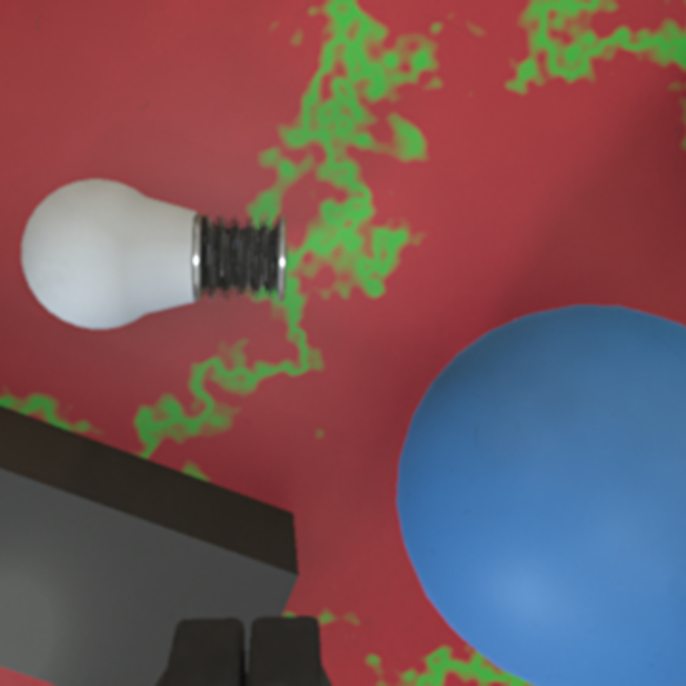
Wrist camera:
* **the bulb left-right relation to gripper:** Left
* **the ball L/R of the gripper:** Right
* **forward gripper travel left to the ball:** 1.2 cm
* **pre-approach end effector alignment for the spot at pixel (x=492, y=189):** 4.7 cm right, then 5.7 cm up
